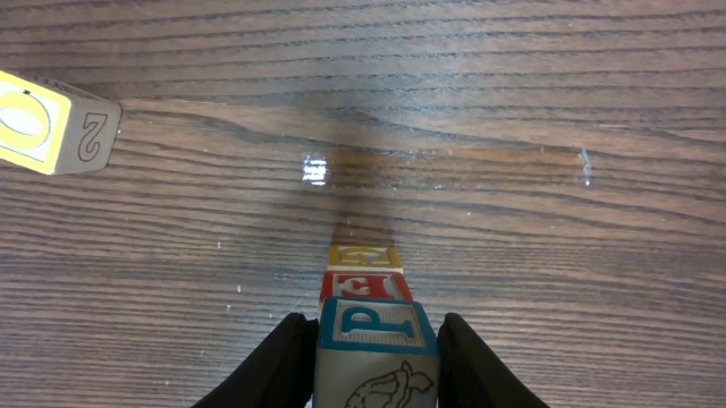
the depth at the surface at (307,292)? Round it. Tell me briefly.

Around 0.17 m.

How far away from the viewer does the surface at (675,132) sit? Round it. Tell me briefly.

I'd estimate 0.17 m.

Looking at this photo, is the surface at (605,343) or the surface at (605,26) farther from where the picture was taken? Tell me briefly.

The surface at (605,343) is the farther one.

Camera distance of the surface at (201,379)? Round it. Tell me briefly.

Roughly 0.18 m.

